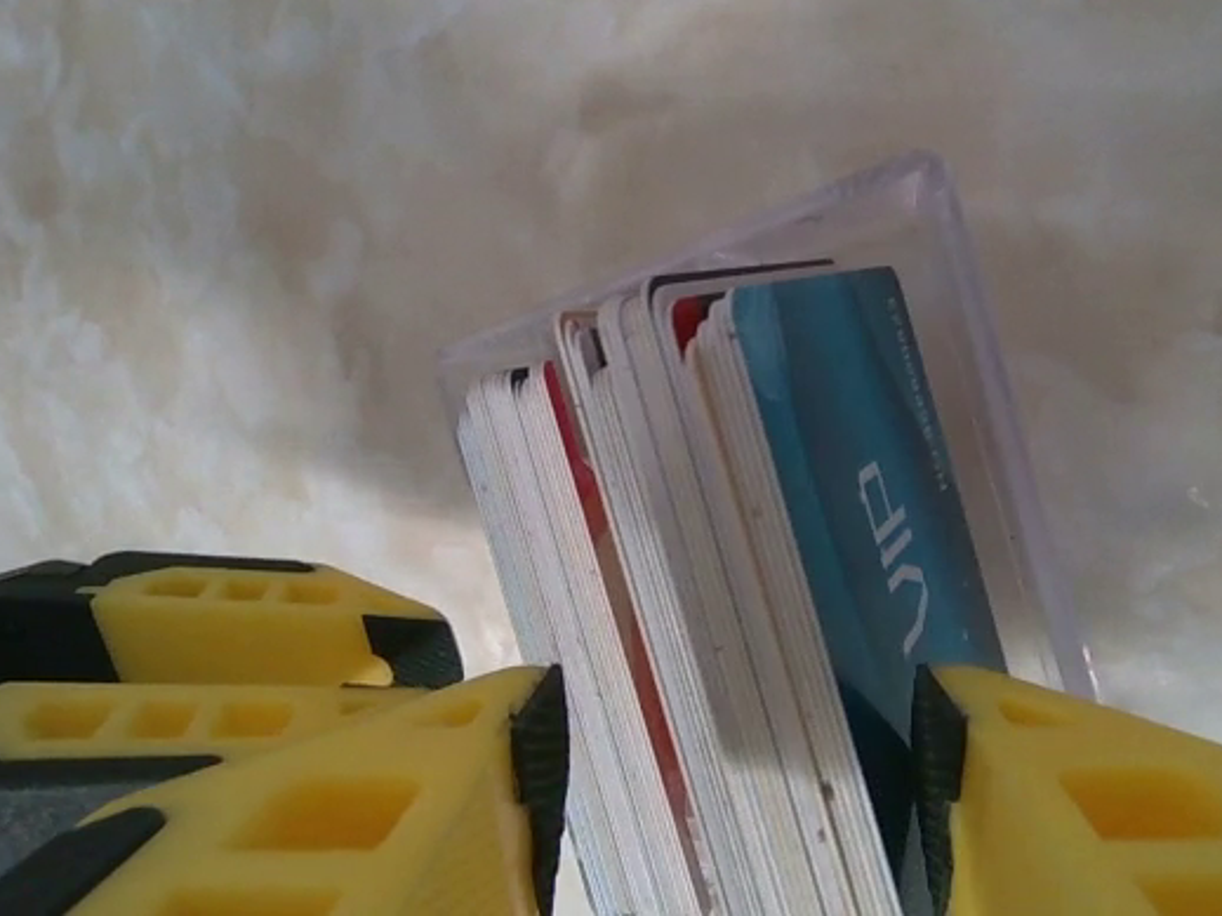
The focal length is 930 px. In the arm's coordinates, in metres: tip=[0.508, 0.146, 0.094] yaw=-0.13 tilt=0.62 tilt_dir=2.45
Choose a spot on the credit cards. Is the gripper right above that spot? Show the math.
Credit cards: pixel (759, 566)
Going straight down, the gripper lands at: (777, 680)
Error right in the image ≈ -0.003 m
Error up in the image ≈ 0.012 m
Image right, in the arm's axes = (cos(yaw), sin(yaw)) = (cos(-0.13), sin(-0.13)) = (0.992, -0.130)
Image up, in the arm's axes = (-sin(yaw), cos(yaw)) = (0.130, 0.992)
Move = error right × image right + error up × image up = -0.003 × (0.992, -0.130) + 0.012 × (0.130, 0.992) = (-0.001, 0.012) m
New position = tip + move = (0.508, 0.146) + (-0.001, 0.012) = (0.507, 0.158) m
Length of the move = √((-0.001)² + 0.012²) = 0.012 m
Lined up (within 0.02 m)? 0.012 < 0.02, so yes
